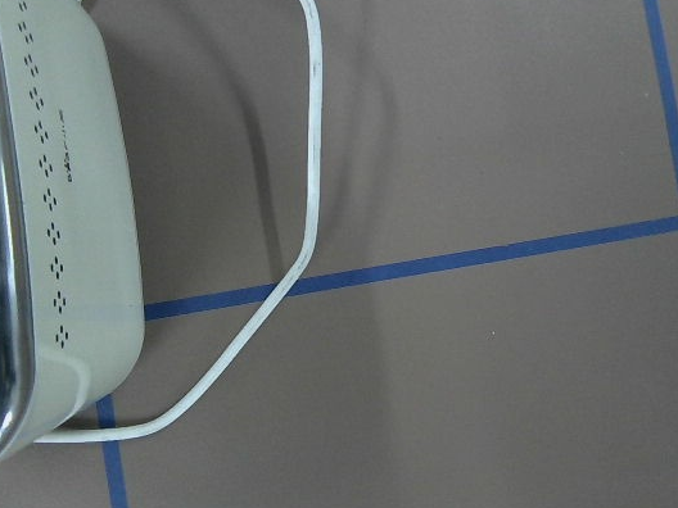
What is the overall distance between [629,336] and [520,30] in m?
0.219

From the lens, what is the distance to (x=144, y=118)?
14.99 inches

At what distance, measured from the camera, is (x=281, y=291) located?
1.190 feet

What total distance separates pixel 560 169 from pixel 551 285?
3.06 inches

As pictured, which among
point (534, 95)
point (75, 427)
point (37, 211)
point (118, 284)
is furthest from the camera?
point (534, 95)

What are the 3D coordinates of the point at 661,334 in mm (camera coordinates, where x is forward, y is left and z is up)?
(398, -218, -54)

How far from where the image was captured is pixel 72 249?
0.251 meters

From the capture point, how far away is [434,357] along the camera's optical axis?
387 mm

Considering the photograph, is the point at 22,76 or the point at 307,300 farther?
the point at 307,300

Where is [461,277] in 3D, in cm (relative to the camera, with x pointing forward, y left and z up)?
(39.0, -8.1, -1.6)

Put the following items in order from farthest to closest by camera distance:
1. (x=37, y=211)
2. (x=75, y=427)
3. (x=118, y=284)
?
(x=75, y=427) > (x=118, y=284) > (x=37, y=211)

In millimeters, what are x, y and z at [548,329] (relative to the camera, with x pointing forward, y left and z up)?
(392, -139, -50)

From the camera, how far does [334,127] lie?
0.388 meters

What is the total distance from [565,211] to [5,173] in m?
0.327

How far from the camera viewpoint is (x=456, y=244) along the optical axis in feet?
1.281

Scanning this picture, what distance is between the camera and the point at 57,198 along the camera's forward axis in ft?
0.787

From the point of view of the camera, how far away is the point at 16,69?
22.0cm

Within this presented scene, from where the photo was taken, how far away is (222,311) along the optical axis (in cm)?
37.9

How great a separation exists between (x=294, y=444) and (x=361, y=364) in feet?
0.214

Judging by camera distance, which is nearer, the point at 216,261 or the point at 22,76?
the point at 22,76

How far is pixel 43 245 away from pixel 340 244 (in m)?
0.198

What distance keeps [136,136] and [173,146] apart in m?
0.024

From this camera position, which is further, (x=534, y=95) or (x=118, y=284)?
(x=534, y=95)
